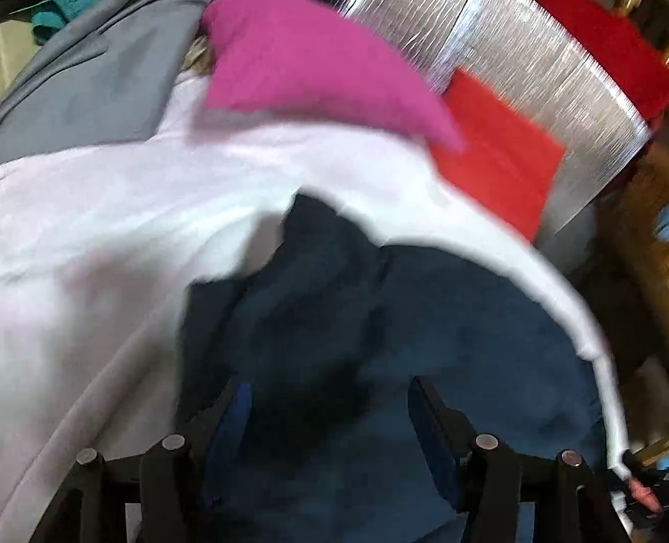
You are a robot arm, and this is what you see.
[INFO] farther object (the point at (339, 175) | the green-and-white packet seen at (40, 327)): Can't see any green-and-white packet
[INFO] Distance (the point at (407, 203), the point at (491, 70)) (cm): 62
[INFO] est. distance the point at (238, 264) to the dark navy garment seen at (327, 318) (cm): 11
